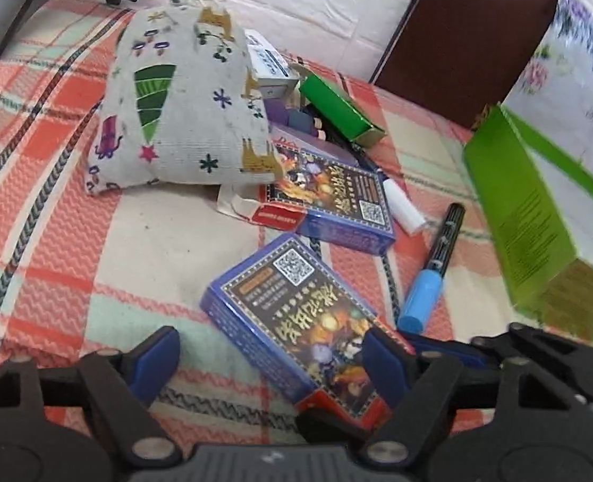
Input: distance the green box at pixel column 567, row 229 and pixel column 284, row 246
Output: 19.7cm
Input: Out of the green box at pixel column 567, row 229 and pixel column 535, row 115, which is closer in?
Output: the green box at pixel column 567, row 229
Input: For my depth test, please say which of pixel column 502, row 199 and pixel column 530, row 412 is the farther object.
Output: pixel column 502, row 199
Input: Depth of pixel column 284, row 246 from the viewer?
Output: 18.8cm
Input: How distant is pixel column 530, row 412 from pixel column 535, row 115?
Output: 54.2cm
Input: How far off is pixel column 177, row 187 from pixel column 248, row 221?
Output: 4.3cm
